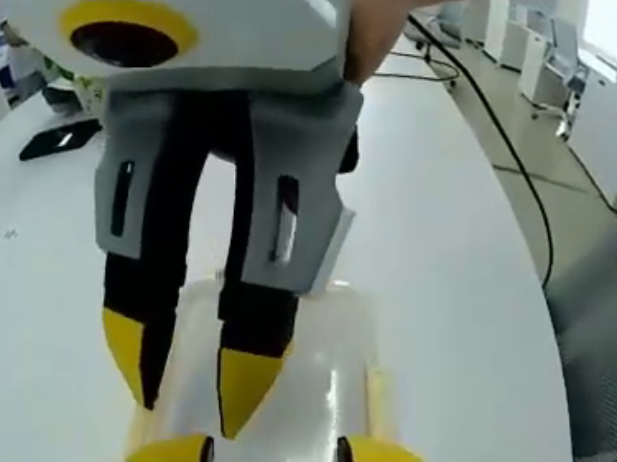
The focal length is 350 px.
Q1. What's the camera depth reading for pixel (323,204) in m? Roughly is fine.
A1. 0.10 meters

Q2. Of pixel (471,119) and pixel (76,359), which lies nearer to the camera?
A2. pixel (76,359)

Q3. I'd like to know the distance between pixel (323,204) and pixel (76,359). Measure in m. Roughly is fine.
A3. 0.24 meters

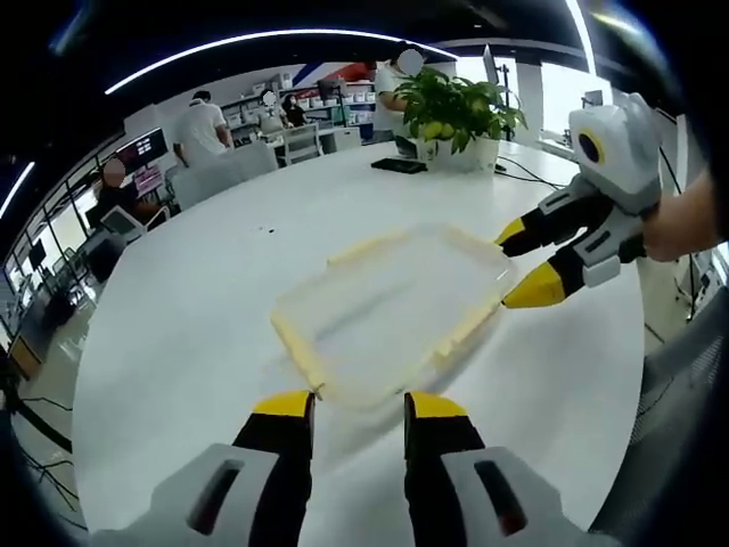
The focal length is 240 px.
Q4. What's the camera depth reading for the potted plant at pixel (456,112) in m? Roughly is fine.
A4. 0.48 meters

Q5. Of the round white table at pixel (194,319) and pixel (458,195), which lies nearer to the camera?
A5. the round white table at pixel (194,319)

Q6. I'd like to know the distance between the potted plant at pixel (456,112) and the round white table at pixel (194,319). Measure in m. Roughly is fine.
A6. 0.72 meters

